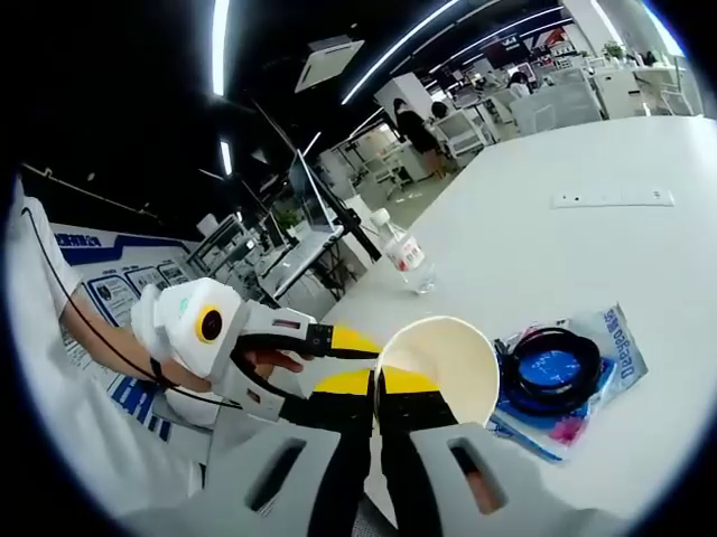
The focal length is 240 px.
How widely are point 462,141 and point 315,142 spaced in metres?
3.863

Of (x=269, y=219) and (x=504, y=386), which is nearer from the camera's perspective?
(x=504, y=386)

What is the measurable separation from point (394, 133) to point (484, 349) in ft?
18.259

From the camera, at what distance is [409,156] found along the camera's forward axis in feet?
13.568

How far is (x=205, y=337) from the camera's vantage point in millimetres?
126

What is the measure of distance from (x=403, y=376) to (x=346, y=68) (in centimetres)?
498.3

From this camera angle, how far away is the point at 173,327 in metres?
0.107

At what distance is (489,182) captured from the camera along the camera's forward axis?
0.653m

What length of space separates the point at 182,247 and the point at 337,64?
15.151 feet

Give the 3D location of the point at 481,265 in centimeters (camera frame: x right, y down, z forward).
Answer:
(20.2, 0.9, 40.2)

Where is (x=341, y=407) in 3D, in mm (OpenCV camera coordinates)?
(-10, 51, 70)

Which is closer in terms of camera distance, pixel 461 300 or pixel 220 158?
pixel 461 300

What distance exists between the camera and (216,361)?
13.7 centimetres

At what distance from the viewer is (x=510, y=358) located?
18.7 cm

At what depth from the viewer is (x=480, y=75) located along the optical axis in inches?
118.46

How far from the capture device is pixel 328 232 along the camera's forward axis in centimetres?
67.9

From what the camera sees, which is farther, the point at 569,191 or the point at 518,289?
the point at 569,191
